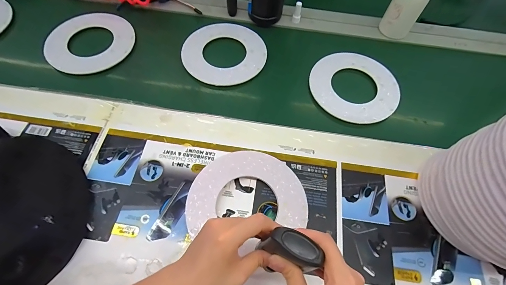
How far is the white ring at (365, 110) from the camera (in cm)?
57.1
